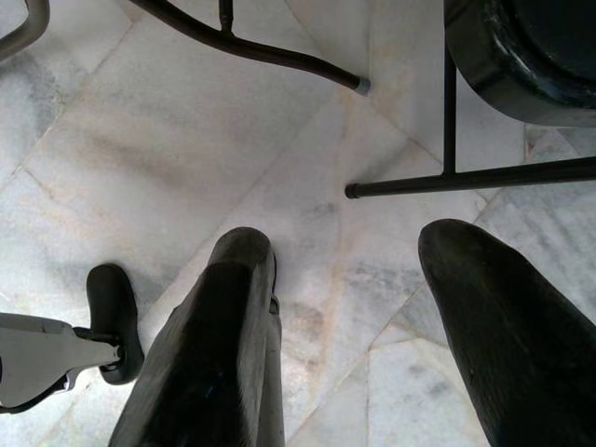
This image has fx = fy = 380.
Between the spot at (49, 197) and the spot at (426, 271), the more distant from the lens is the spot at (49, 197).
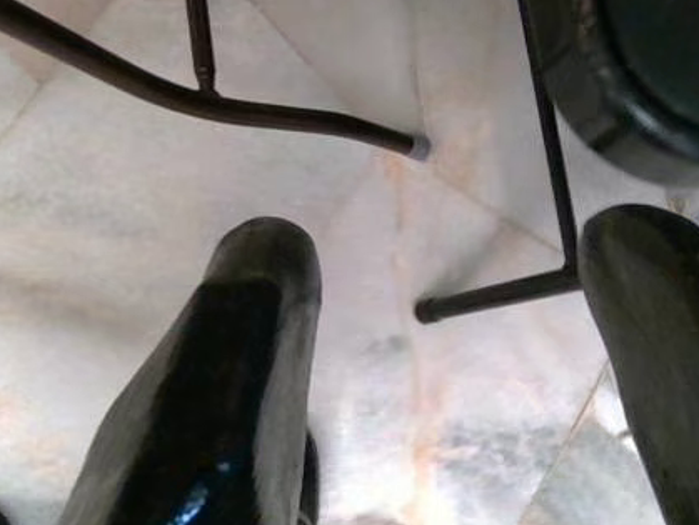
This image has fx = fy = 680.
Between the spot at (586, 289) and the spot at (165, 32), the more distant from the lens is the spot at (165, 32).
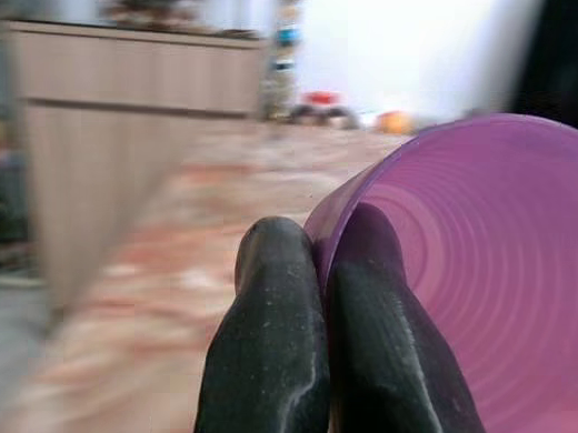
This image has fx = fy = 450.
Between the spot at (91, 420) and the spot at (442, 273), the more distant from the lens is the spot at (91, 420).
